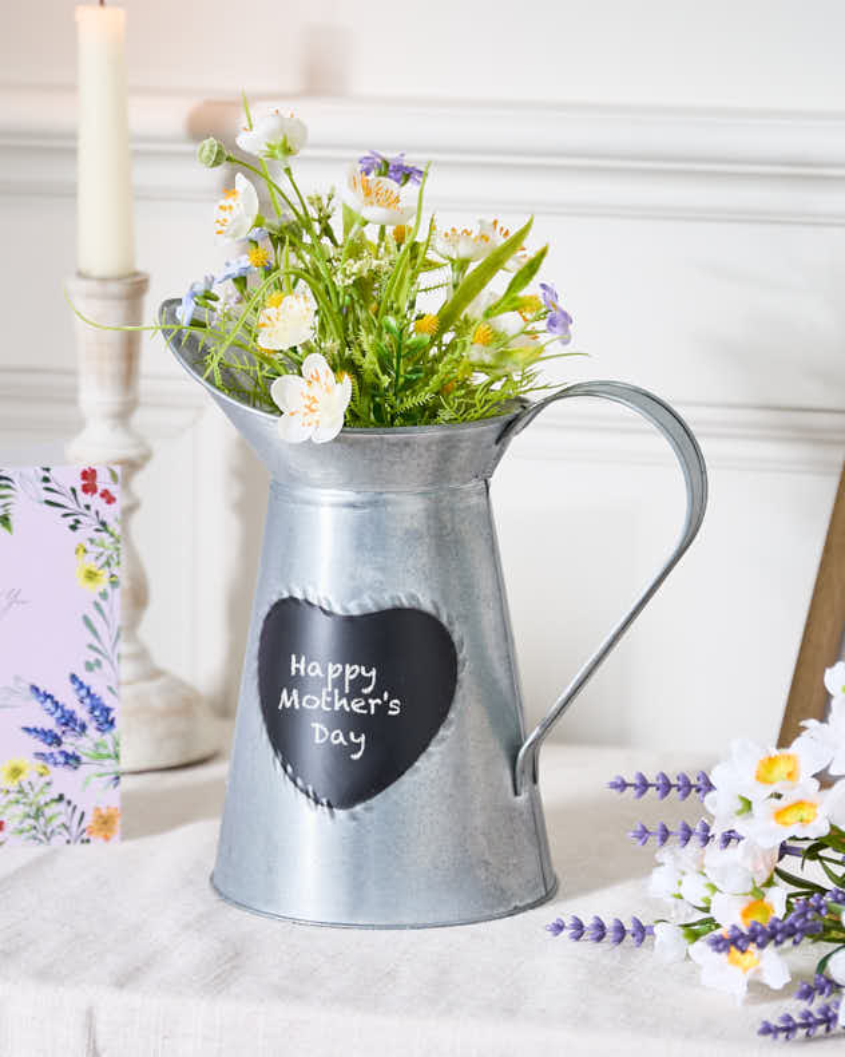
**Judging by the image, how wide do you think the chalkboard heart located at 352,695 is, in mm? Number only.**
77

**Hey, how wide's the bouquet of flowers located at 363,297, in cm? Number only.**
13.7

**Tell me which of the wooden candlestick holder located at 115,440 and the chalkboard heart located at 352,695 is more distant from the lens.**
wooden candlestick holder

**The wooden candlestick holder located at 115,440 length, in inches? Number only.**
8.8

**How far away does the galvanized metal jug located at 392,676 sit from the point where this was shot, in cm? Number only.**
84.4

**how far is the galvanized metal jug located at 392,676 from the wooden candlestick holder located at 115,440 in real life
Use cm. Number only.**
25.0

